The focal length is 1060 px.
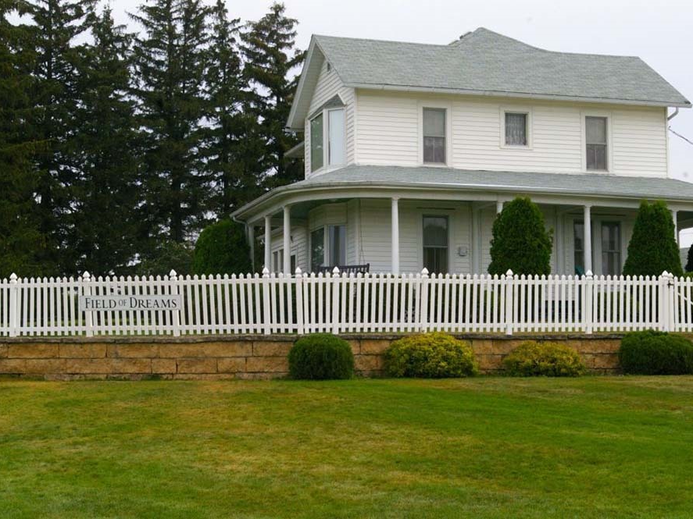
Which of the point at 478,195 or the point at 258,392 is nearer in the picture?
the point at 258,392

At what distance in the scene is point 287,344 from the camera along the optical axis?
16.3 m

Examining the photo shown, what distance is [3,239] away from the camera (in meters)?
34.7

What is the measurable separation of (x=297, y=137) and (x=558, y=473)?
3833cm

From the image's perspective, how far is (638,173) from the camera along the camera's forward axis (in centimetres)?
2664

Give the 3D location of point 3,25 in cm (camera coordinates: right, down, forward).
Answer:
(-1133, -774, 3505)

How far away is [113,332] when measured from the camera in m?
16.8

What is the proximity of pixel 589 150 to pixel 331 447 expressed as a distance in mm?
17630

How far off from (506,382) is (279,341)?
11.6ft

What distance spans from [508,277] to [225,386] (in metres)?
5.26

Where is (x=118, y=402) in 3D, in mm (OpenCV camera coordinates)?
(-2902, 1819, 13496)

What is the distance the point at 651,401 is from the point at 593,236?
42.2 feet

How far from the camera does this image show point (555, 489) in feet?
29.4

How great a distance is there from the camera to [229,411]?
1267 centimetres

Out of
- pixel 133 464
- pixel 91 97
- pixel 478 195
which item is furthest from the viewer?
pixel 91 97

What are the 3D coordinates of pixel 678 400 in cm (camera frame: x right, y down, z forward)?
(429, 183, 1369)

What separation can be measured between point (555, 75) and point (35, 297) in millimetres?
15470

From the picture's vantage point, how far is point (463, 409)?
12.6 metres

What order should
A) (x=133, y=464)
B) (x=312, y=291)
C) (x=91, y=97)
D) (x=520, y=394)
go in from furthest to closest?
(x=91, y=97) > (x=312, y=291) > (x=520, y=394) > (x=133, y=464)

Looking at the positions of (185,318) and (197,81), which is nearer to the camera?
(185,318)

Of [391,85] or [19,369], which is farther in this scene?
[391,85]

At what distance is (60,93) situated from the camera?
4117 centimetres

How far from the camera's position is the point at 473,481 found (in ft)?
30.4
